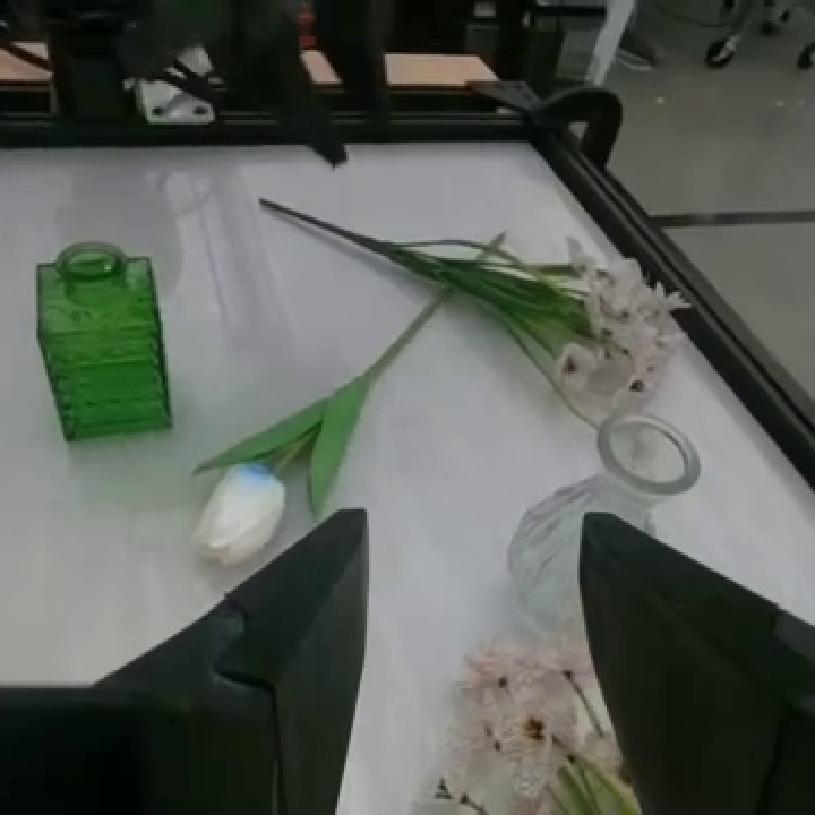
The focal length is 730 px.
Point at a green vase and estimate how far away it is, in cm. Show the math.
Pixel: (98, 315)
Edges: (88, 242), (113, 433)
Size in the image = sqrt((113 - 88)^2 + (433 - 242)^2) = 193 px
Real size: about 9.1 cm
Distance = focal length * real size / size in the image = 730 * 9.1 / 193 = 34.4 cm
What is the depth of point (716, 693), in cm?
6.9
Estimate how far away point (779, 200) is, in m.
2.561
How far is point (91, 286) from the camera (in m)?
0.320
